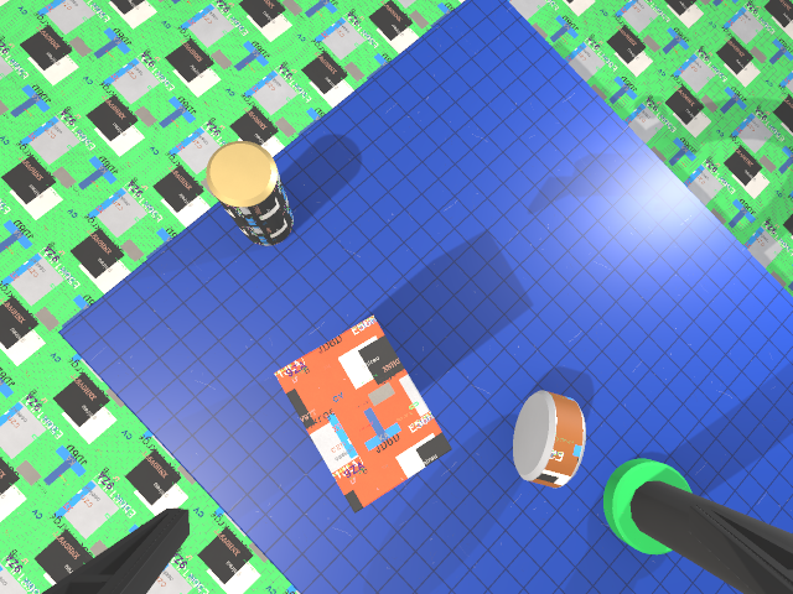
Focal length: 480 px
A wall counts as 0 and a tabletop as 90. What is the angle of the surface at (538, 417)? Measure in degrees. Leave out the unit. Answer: 0
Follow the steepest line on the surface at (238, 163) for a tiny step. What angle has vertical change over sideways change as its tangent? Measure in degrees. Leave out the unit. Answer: 0
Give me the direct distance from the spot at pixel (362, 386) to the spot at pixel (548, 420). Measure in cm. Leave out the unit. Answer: 23.3
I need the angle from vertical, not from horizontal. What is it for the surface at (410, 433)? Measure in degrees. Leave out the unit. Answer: 90
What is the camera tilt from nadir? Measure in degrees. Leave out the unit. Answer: 10
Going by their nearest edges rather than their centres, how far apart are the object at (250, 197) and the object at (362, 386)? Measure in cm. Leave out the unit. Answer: 12.2
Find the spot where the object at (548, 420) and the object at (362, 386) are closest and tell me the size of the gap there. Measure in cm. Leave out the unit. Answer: 11.9
